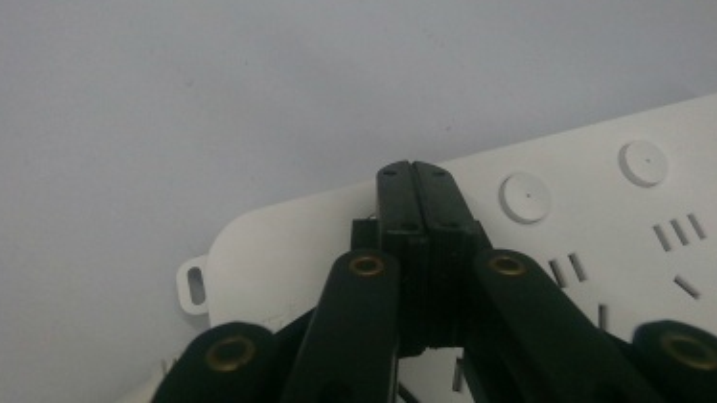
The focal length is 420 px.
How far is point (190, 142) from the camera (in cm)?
14.6
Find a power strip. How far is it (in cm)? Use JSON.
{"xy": [627, 198], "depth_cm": 12.4}
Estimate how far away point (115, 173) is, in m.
0.139
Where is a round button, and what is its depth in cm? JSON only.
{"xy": [524, 190], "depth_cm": 12.0}
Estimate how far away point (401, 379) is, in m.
0.099
